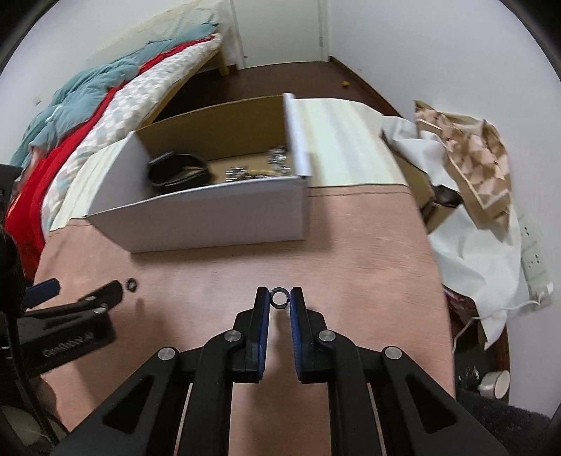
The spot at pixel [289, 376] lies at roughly 126 millimeters from the camera.
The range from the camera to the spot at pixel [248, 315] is 90 millimeters.
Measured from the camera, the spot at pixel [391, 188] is 194 millimeters away.
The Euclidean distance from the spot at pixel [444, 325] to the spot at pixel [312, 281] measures 119 millimeters.
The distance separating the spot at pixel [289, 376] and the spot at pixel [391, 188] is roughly 193 millimeters.
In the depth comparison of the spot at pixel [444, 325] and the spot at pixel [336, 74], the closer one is the spot at pixel [444, 325].
